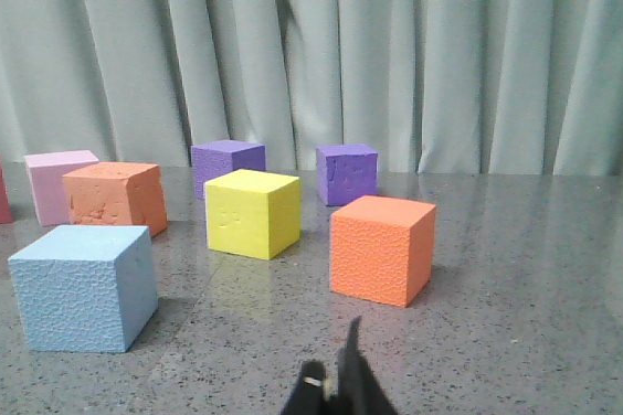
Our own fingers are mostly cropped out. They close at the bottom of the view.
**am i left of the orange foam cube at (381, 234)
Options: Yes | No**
Yes

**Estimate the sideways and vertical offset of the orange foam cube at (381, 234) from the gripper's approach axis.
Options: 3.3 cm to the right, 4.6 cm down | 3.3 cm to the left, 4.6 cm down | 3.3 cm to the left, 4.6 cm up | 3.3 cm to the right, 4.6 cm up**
3.3 cm to the right, 4.6 cm down

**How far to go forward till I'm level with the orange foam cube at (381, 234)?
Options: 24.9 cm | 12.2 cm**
24.9 cm

